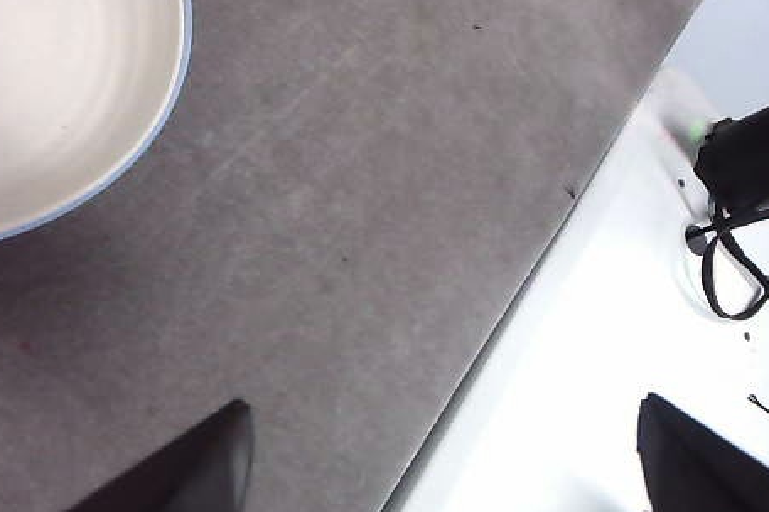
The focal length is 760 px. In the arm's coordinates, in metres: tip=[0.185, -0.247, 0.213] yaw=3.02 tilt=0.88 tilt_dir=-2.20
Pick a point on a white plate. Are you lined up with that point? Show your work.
White plate: pixel (12, 14)
Spot straight below the gripper: (175, 489)
Offset right in the picture ≈ -0.084 m
Offset up in the picture ≈ 0.158 m
Picture right, in the arm's axes = (cos(yaw), sin(yaw)) = (cos(3.02), sin(3.02)) = (-0.993, 0.121)
Picture up, in the arm's axes = (-sin(yaw), cos(yaw)) = (-0.121, -0.993)
Move = offset right × picture right + offset up × picture up = -0.084 × (-0.993, 0.121) + 0.158 × (-0.121, -0.993) = (0.064, -0.167) m
Target = tip + move = (0.185, -0.247) + (0.064, -0.167) = (0.249, -0.414) m
Distance to move = √(0.064² + (-0.167)²) = 0.179 m
Lined up (within 0.02 m)? 0.179 ≥ 0.02, so no
